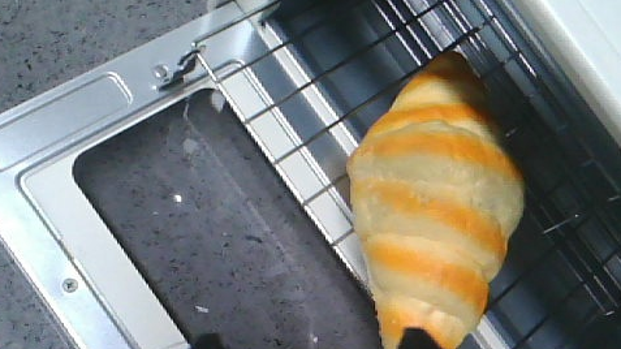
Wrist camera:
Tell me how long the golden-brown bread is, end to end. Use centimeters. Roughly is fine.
12
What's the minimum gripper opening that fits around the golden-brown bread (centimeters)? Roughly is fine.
7
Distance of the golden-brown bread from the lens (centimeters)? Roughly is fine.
27
